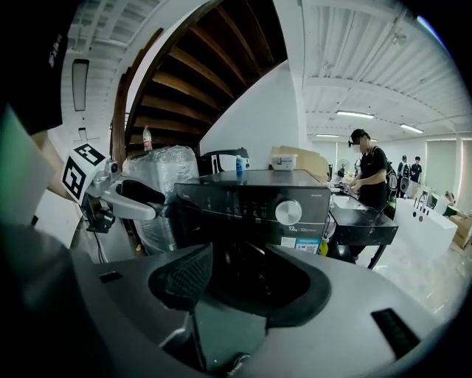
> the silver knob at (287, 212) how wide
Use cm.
6.6
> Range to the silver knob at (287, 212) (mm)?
256
